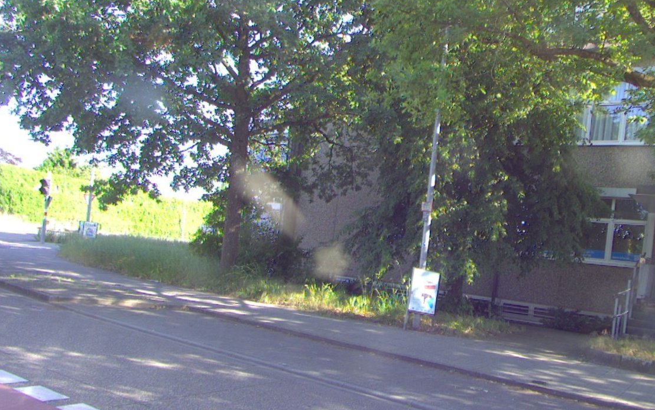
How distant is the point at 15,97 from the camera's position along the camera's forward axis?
15.8m

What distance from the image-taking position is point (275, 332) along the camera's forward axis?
10.6m

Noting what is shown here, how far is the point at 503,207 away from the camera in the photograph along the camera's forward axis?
539 inches

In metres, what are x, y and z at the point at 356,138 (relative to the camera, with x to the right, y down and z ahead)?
(1.03, -2.19, 20.37)

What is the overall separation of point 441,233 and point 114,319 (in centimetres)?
736

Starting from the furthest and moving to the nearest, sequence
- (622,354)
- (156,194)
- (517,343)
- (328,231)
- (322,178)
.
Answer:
(328,231) > (322,178) > (156,194) > (517,343) > (622,354)

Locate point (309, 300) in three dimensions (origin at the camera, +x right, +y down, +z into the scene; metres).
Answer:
(-0.41, 2.21, 14.05)

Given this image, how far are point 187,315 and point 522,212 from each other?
8681 millimetres

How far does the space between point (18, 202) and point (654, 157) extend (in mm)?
68704

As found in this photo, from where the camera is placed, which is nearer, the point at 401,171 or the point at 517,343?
the point at 517,343

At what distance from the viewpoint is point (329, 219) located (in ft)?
82.0

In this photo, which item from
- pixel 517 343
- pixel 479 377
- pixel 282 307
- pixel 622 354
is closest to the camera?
pixel 479 377

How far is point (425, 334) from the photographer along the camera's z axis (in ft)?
37.3

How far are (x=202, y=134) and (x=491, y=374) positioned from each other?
11.6 m

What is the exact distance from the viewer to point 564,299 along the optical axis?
18439mm

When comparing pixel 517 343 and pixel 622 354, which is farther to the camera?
pixel 517 343

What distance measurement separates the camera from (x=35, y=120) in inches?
717

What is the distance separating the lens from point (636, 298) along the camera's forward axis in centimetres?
1515

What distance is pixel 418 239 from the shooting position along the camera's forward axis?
13724mm

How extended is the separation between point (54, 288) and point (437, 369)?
8.50 metres

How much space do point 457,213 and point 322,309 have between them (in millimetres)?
3854

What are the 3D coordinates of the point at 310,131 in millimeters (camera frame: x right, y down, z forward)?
(-596, -2746, 23668)

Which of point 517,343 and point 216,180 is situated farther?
point 216,180
